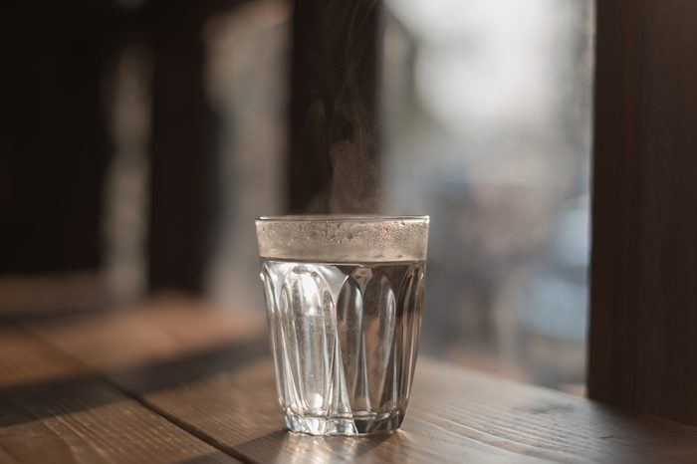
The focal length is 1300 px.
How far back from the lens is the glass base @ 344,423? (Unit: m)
0.556 m.
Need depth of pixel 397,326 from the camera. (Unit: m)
0.561 m.
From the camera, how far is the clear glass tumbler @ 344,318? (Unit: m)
0.553 m.
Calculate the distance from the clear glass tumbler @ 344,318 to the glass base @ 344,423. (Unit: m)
0.046 m.
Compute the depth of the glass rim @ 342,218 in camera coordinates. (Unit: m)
0.564 m.
